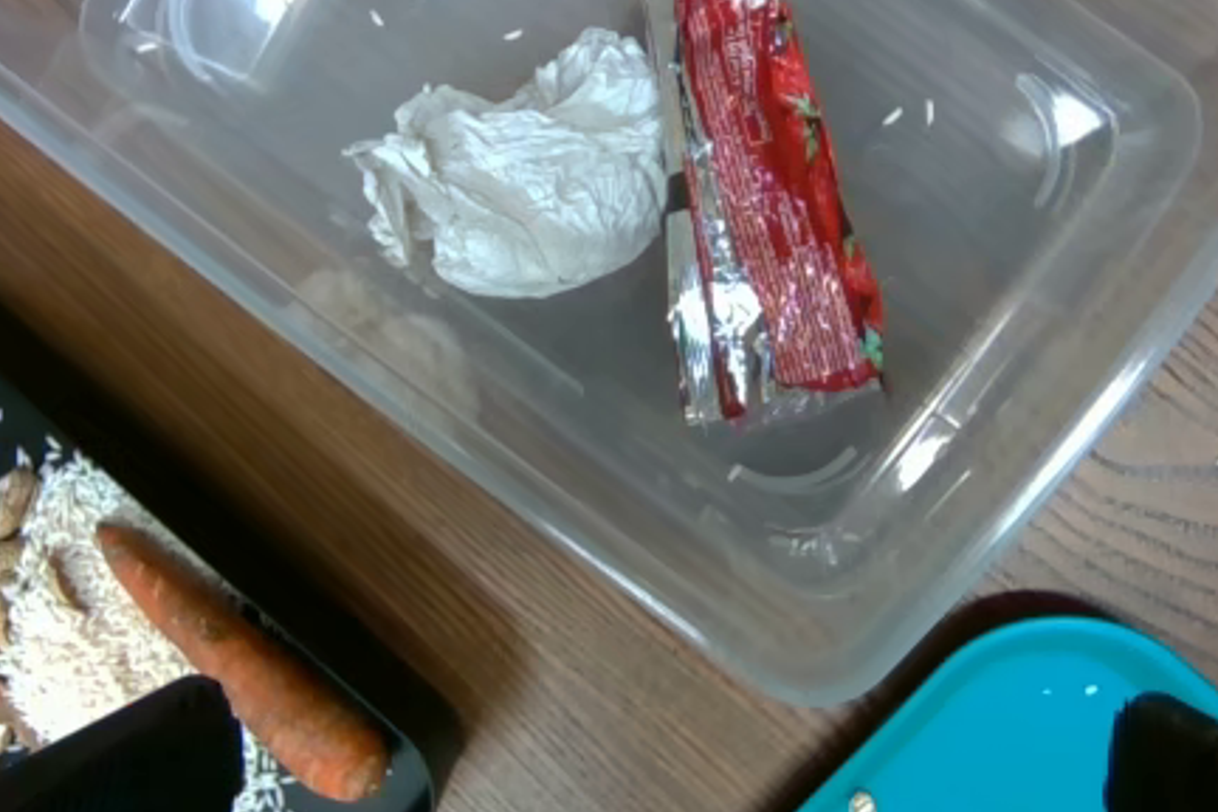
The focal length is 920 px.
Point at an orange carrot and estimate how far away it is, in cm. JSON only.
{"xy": [320, 737], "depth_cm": 28.8}
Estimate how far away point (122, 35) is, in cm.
31.3
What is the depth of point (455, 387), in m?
0.300
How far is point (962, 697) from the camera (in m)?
0.287
